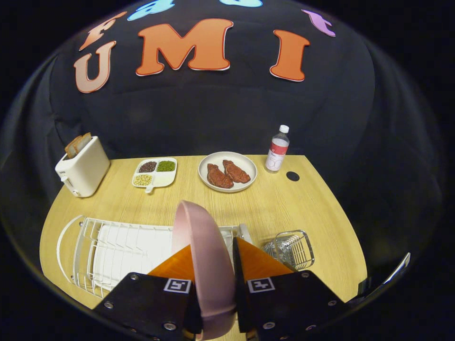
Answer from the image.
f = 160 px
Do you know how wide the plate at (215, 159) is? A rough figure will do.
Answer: 187 mm
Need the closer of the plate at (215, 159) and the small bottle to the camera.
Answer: the small bottle
